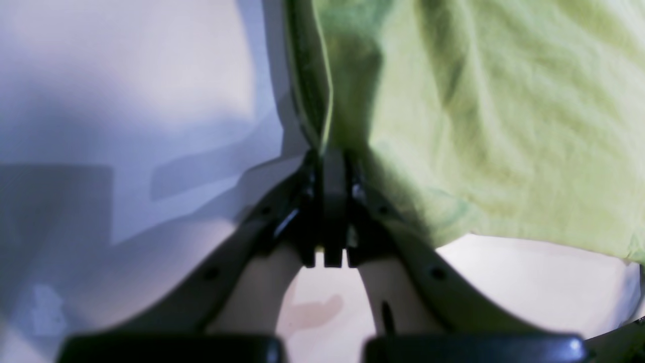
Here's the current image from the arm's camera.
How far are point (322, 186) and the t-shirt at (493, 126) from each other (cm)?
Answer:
11 cm
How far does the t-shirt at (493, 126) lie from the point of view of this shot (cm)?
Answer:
15 cm
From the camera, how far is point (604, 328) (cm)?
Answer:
25 cm
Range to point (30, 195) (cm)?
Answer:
9 cm
